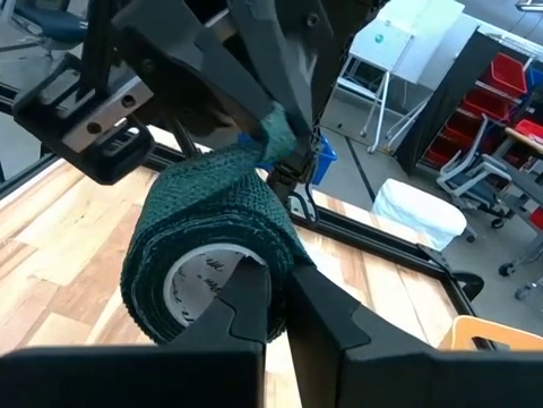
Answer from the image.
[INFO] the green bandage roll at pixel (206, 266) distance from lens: 0.10 m
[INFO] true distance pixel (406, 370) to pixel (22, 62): 3.48 m
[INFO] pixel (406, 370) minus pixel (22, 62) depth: -2.64 m
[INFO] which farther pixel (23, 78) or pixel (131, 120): pixel (23, 78)
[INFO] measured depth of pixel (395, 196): 1.82 m
